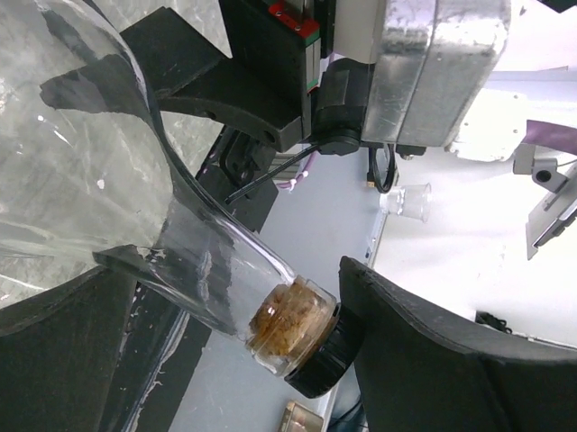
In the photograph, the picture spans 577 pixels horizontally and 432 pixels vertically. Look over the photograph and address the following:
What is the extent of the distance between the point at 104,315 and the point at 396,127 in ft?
0.326

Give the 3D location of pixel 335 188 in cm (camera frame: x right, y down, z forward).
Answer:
(7.8, -4.6, 66.8)

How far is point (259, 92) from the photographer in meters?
0.173

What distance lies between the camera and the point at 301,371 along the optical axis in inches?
4.15

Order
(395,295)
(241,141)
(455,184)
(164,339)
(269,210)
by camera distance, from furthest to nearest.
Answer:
1. (455,184)
2. (269,210)
3. (241,141)
4. (164,339)
5. (395,295)

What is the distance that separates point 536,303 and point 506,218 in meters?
0.662

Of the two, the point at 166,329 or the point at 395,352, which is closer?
the point at 395,352

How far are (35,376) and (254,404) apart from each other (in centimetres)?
47.4

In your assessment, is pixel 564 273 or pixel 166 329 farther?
pixel 564 273

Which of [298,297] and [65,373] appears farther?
[298,297]

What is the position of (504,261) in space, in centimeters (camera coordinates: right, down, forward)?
(83.1, 17.6, 158.0)

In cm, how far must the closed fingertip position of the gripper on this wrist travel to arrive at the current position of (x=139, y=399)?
25.8

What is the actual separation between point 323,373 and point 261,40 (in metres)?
0.121

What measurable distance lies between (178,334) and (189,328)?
16 millimetres

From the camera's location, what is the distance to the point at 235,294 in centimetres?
11.2

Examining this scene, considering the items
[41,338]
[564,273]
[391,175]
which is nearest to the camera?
[41,338]

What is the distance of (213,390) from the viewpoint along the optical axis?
42.2 cm

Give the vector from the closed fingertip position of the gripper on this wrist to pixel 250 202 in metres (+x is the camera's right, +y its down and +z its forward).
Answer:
(-0.025, -0.035, 0.301)

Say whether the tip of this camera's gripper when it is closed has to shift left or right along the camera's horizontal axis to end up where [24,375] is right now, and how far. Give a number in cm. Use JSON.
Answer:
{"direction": "left", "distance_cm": 3.3}

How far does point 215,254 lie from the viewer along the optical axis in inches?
4.49

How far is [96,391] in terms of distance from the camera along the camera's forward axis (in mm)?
108

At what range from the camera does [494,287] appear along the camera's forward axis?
178.2 cm

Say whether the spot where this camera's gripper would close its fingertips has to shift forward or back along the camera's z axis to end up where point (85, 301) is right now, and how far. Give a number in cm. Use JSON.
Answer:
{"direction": "back", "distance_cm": 4.8}

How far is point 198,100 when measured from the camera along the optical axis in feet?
0.565

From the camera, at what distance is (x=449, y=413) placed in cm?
6.9

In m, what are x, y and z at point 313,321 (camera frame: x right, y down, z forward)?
(0.006, 0.029, 0.106)
